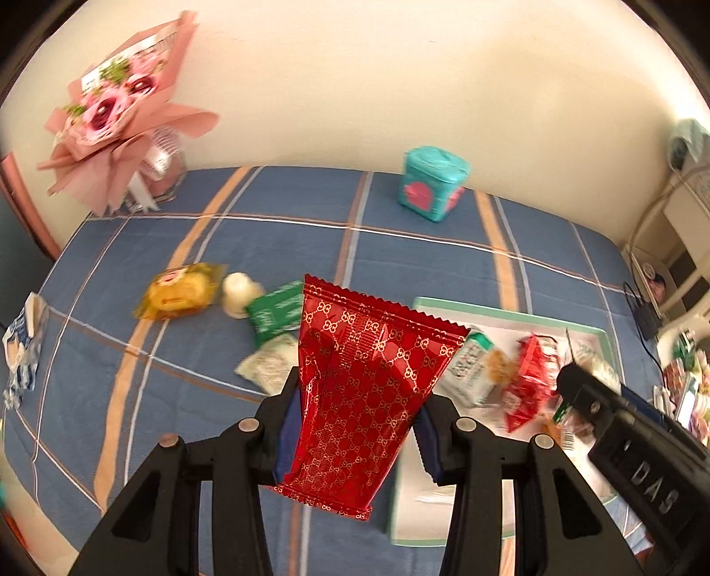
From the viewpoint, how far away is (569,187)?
15.37 inches

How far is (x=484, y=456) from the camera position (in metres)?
0.061

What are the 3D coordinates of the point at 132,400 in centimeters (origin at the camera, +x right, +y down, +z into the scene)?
(-24.4, 10.5, 21.2)

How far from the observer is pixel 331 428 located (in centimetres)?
10.0

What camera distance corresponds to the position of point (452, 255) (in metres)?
0.334

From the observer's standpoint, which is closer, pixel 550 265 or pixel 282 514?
pixel 282 514

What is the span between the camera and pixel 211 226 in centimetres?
34.6

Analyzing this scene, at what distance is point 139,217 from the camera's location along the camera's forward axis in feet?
1.197

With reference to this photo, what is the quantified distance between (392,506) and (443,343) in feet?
0.549

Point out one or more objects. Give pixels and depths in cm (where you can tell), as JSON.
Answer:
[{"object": "pale packet", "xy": [269, 366], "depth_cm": 23.5}, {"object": "blue-white packet", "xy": [22, 346]}, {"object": "yellow packet", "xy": [178, 295], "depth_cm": 24.8}, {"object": "green packet", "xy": [275, 313], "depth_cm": 25.4}, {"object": "teal box", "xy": [433, 184], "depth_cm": 32.4}, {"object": "small white cup", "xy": [238, 290], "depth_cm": 25.8}]

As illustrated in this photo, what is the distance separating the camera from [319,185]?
0.401 m

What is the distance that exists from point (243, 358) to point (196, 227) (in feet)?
0.747

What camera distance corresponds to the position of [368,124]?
1.296 feet

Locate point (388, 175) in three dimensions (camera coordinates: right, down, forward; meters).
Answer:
(0.059, -0.224, 0.431)

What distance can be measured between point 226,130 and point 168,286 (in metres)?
0.360

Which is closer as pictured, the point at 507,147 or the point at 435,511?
the point at 435,511

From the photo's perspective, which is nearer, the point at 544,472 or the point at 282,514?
the point at 544,472

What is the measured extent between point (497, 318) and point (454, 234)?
0.145m
